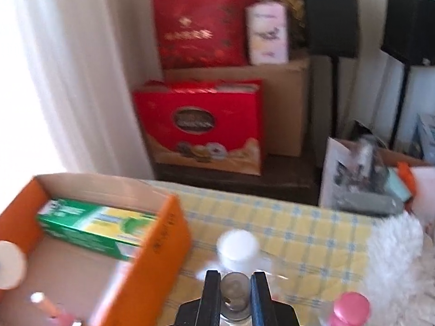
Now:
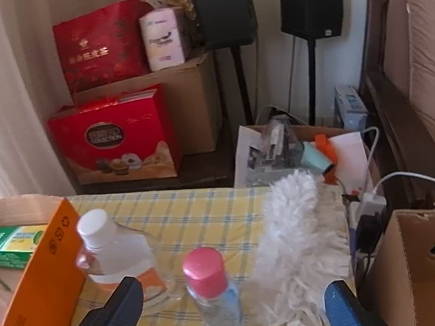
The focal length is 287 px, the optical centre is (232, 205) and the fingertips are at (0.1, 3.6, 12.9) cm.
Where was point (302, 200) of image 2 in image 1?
[411, 246]
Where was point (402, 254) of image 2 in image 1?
out of view
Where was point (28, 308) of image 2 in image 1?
[125, 308]
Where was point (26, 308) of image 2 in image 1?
[123, 310]
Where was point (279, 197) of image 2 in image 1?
[391, 237]
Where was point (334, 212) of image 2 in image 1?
[432, 260]
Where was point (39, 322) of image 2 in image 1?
[131, 322]
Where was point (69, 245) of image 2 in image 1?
[172, 246]
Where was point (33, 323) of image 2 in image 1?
[126, 324]
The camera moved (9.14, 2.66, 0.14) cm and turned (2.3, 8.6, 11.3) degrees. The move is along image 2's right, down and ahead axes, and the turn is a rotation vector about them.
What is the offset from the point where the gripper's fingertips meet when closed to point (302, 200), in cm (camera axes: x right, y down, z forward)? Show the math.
Match in image 1: (411, 246)
Lens distortion: too large to triangulate
Depth by eye ≈ 30.5 cm
Right of the camera ≈ 7.6 cm
Down from the camera ≈ -0.5 cm
Offset = (right, down, depth) − fingertips = (7.6, -0.5, 30.5) − (0.1, 3.6, 12.9) = (7.5, -4.1, 17.6) cm
Between the fingers? no
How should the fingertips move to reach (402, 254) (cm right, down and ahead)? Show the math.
Match in image 1: out of view, so can't triangulate
Depth by eye ≈ 23.8 cm
Right of the camera ≈ 16.3 cm
Down from the camera ≈ 4.8 cm
Offset = (right, down, depth) − fingertips = (16.3, 4.8, 23.8) − (0.1, 3.6, 12.9) = (16.2, 1.2, 10.9) cm
Between the fingers? no
